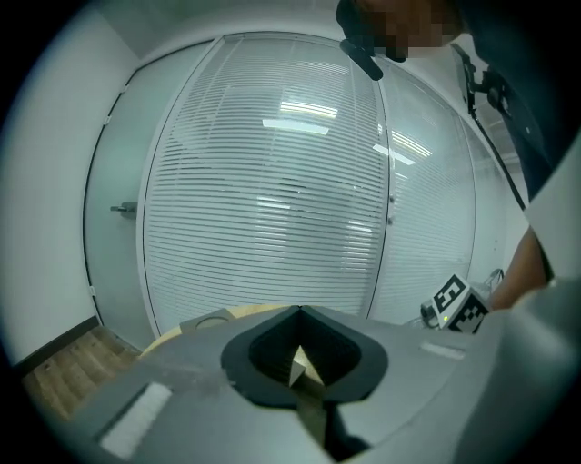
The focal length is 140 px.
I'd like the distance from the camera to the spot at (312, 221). ~527mm
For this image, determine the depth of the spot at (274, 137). ~494mm
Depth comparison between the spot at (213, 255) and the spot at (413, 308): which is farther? The spot at (413, 308)
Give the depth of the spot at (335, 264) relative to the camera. ~546mm
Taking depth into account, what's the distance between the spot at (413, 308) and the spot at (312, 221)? ~867mm
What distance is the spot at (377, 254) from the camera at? ~564mm
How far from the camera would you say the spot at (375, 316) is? ~595mm
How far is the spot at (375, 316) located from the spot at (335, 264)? ~422mm
